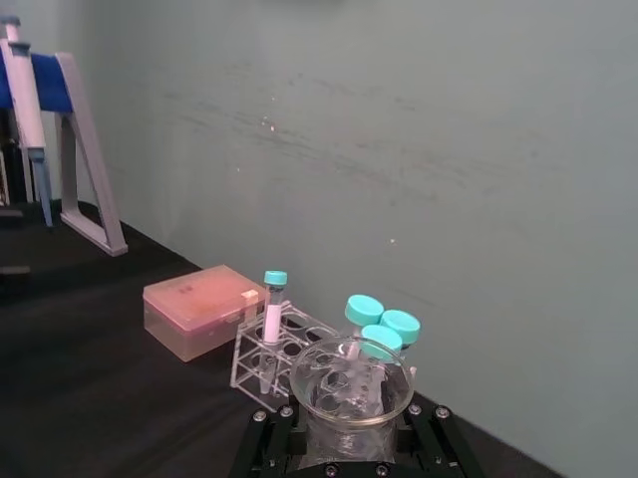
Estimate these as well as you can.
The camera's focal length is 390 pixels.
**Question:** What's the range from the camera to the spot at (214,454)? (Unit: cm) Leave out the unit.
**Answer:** 32.7

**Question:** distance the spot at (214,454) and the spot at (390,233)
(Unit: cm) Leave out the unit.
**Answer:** 50.0

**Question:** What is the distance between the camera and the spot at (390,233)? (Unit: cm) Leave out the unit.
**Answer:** 73.3

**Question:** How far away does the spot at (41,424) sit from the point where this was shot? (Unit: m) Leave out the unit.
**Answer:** 0.320

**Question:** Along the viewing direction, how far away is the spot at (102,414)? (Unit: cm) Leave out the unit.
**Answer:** 33.8

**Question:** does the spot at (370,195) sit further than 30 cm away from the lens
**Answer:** Yes

